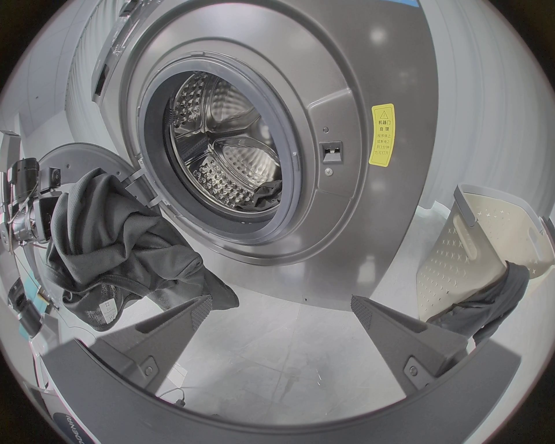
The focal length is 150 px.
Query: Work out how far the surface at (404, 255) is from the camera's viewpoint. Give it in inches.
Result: Estimated at 18.9in.
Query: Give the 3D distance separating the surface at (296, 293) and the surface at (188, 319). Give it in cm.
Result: About 37.5cm, straight-line.
